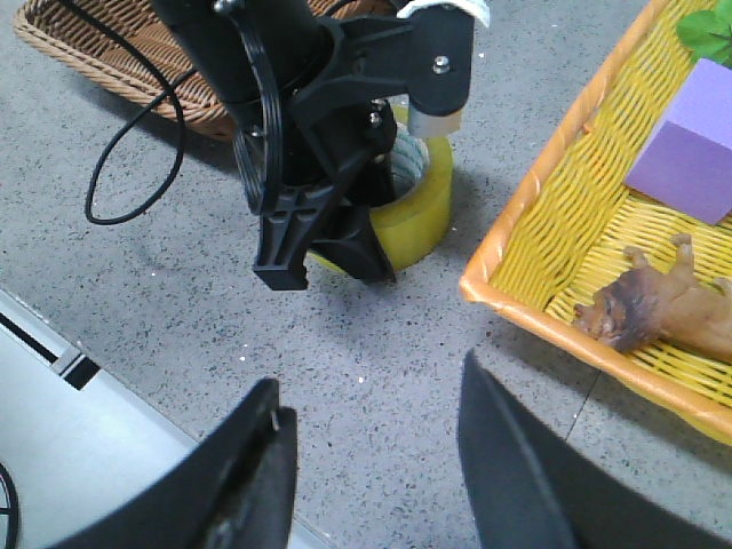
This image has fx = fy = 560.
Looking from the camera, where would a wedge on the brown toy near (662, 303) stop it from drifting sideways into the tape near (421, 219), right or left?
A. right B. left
B
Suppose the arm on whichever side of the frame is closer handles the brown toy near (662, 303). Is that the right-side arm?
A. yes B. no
A
